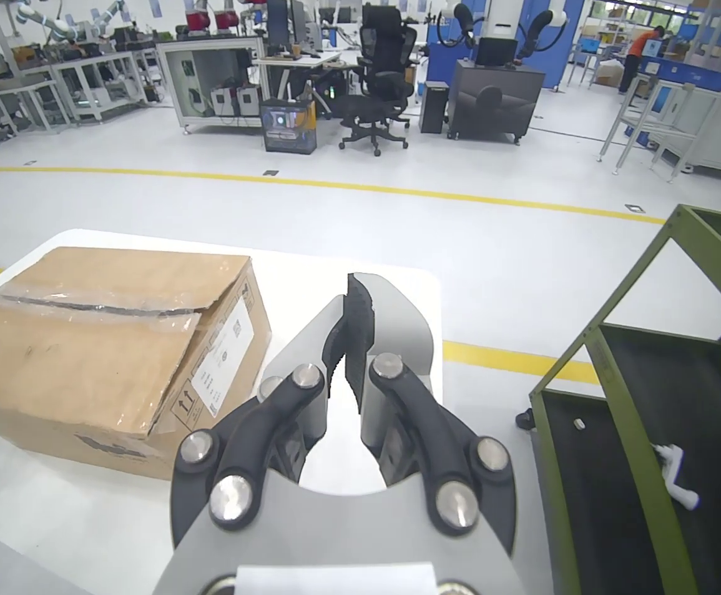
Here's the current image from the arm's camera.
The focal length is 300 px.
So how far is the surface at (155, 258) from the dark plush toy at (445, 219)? dark plush toy not visible
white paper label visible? yep
